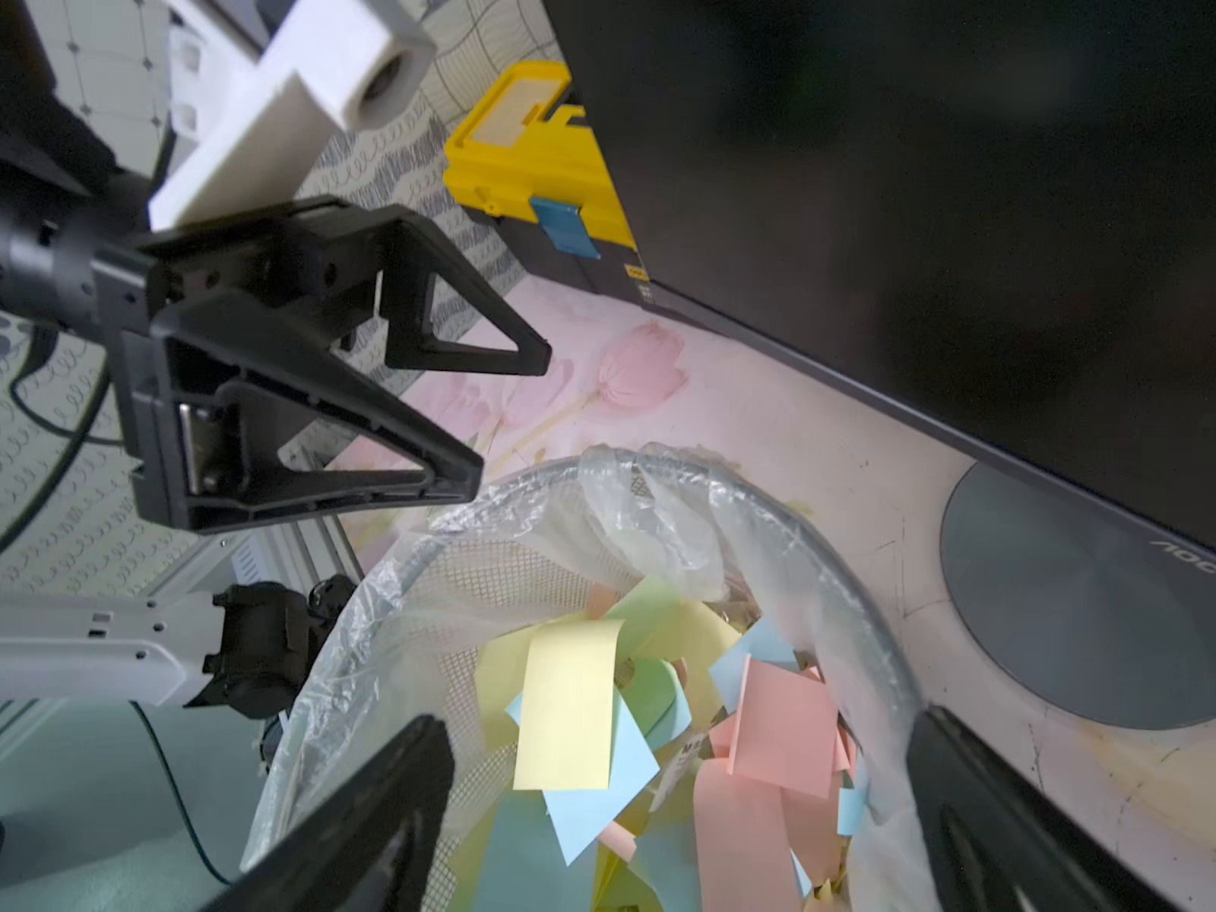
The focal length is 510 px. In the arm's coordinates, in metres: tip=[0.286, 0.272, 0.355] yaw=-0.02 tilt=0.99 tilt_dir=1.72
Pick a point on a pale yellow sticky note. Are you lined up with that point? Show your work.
Pale yellow sticky note: pixel (566, 729)
Where the gripper would land if lowered straight down: (771, 747)
Gap right in the picture ≈ -0.088 m
Gap up in the picture ≈ 0.005 m
Picture right, in the arm's axes = (cos(yaw), sin(yaw)) = (cos(-0.02), sin(-0.02)) = (1.000, -0.020)
Picture up, in the arm's axes = (-sin(yaw), cos(yaw)) = (0.020, 1.000)
Move = gap right × picture right + gap up × picture up = -0.088 × (1.000, -0.020) + 0.005 × (0.020, 1.000) = (-0.088, 0.007) m
New position = tip + move = (0.286, 0.272) + (-0.088, 0.007) = (0.198, 0.279) m
Distance to move = √((-0.088)² + 0.007²) = 0.088 m
Lined up (within 0.02 m)? 0.088 ≥ 0.02, so no
